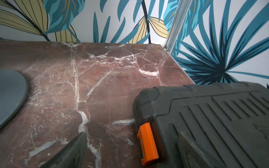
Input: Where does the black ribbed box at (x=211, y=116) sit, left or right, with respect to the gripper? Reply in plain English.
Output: To reach the black ribbed box at (x=211, y=116), the hand has to go right.
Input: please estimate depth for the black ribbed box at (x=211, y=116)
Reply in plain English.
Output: The image puts the black ribbed box at (x=211, y=116) at a depth of 12.7 cm.
